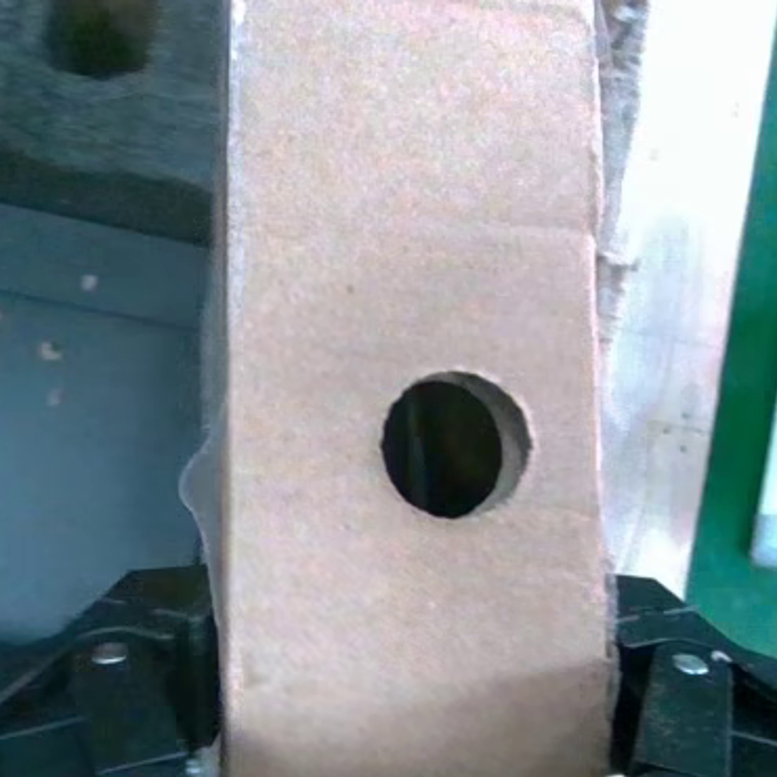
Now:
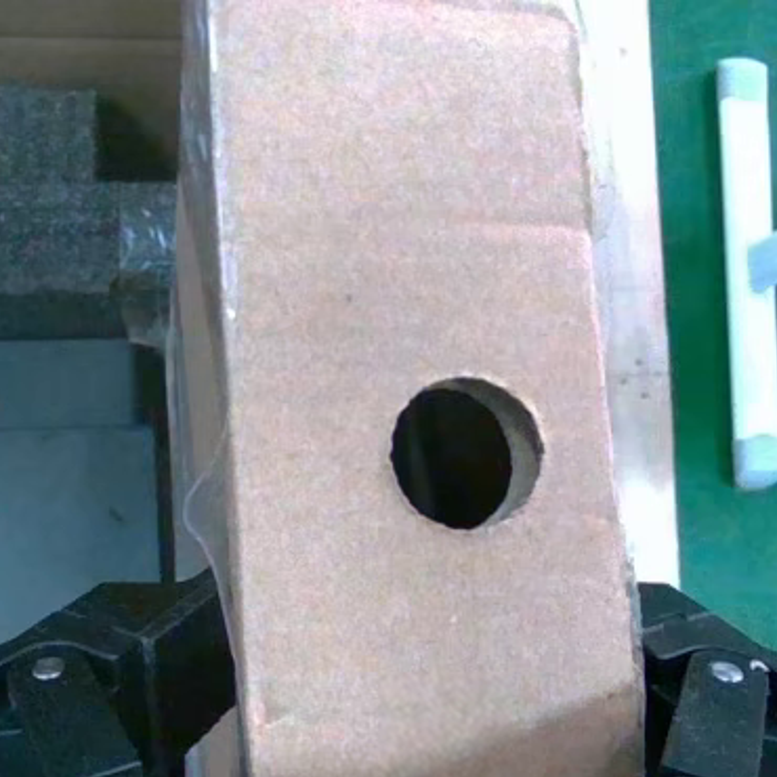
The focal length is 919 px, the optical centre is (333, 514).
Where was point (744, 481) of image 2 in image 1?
[759, 556]
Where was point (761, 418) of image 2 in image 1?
out of view
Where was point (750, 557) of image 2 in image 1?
[750, 631]
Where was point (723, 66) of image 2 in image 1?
out of view
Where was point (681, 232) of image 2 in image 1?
[751, 302]
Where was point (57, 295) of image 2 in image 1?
[184, 187]
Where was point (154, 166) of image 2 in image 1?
hidden
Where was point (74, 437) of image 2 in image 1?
[158, 335]
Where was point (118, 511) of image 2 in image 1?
[183, 413]
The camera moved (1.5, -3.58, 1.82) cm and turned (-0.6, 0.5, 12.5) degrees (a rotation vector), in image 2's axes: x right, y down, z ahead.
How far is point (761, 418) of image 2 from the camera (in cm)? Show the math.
In image 1: out of view, so can't triangulate
Depth by eye ≈ 119.0 cm
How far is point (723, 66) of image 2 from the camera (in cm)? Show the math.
In image 1: out of view, so can't triangulate
Depth by eye ≈ 116.6 cm
